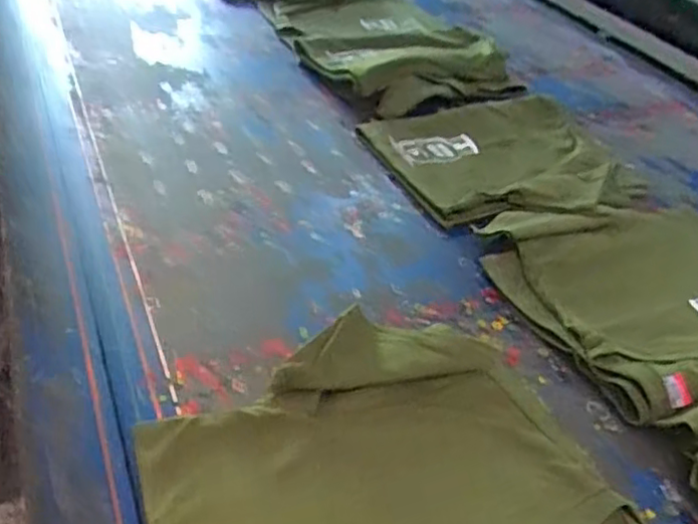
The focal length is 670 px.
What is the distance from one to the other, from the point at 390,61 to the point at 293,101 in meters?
0.16

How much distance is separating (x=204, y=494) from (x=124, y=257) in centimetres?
31.5

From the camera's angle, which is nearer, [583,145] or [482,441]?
[482,441]

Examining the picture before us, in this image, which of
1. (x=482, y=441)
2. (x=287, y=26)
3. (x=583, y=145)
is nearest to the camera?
(x=482, y=441)

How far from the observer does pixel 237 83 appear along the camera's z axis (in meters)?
1.10

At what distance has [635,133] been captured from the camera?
111.7cm

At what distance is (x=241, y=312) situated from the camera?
0.68 meters

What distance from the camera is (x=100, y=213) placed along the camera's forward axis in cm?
78.4

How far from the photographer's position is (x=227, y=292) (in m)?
0.71

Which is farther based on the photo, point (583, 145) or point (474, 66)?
point (474, 66)

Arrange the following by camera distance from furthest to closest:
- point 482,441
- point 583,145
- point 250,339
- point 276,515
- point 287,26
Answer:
point 287,26 > point 583,145 > point 250,339 > point 482,441 > point 276,515

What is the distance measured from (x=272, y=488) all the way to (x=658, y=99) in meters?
1.11

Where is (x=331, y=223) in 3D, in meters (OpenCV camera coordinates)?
(-0.021, -0.046, 0.805)

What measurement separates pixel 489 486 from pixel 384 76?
67.5 centimetres

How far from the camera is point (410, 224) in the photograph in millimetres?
816

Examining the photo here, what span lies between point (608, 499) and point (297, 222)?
44.8 centimetres

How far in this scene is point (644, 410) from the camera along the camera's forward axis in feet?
1.96

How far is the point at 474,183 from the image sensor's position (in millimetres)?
900

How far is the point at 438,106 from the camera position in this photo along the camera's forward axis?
1.03 meters

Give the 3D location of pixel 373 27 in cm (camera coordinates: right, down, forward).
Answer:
(4.6, -44.7, 127.1)

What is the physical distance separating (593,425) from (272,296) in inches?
13.16

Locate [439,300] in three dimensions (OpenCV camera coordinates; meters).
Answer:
(0.098, 0.041, 0.726)

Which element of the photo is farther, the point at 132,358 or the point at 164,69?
the point at 164,69
